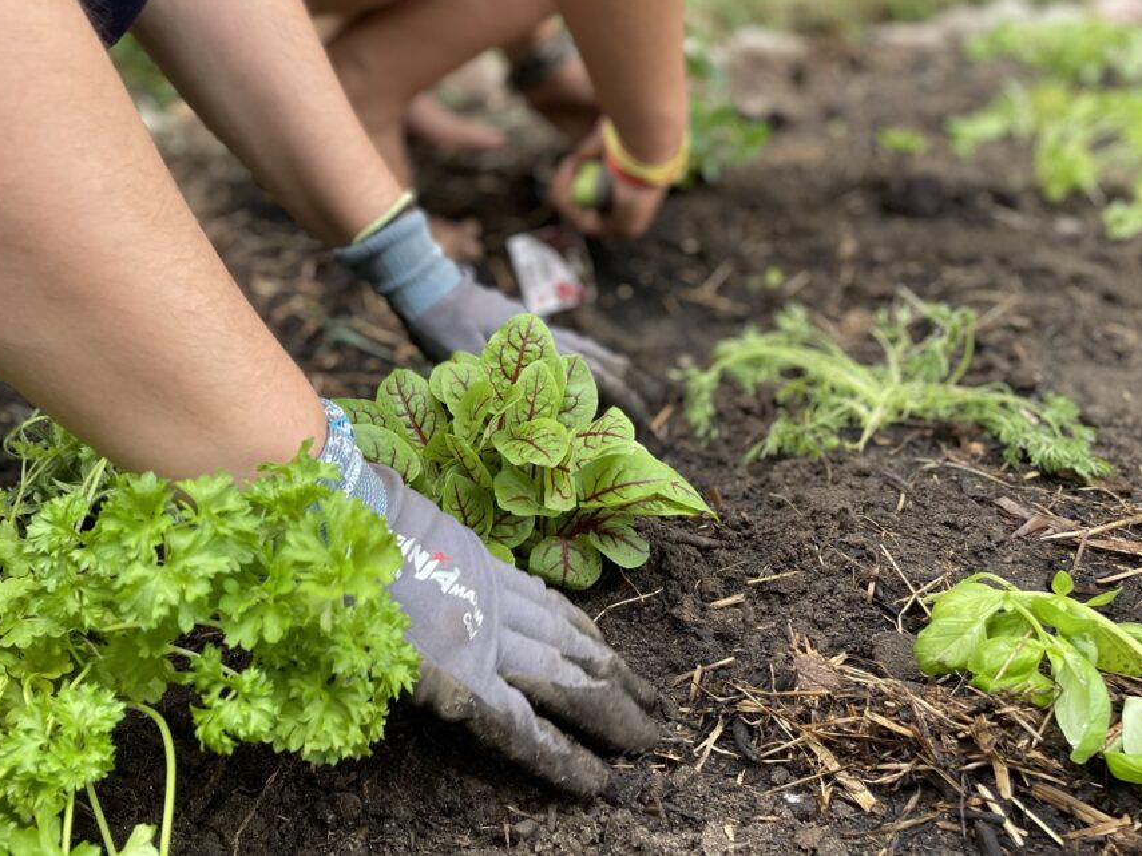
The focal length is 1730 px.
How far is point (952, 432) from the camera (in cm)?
112.4
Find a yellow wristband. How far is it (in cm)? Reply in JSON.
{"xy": [646, 169], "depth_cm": 133.6}
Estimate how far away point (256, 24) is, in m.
1.053
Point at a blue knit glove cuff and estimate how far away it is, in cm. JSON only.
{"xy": [404, 264], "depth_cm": 112.5}
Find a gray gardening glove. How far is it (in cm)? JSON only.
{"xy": [510, 653], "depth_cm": 89.9}
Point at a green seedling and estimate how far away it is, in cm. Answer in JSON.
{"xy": [885, 391], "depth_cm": 114.5}
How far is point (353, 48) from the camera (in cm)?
144.9
